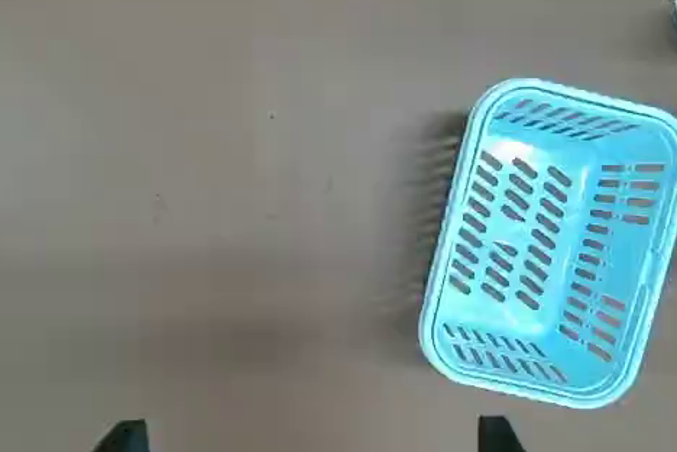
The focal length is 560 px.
I need the width of the basket at [522, 225].
[A] 72.3 centimetres
[B] 20.3 centimetres
[C] 10.7 centimetres
[D] 38.3 centimetres
Answer:
[B]
how far away is the basket at [522, 225] from the camera in this shot
[A] 63.3 centimetres
[B] 277.5 centimetres
[C] 103.6 centimetres
[D] 169.6 centimetres
Answer:
[A]
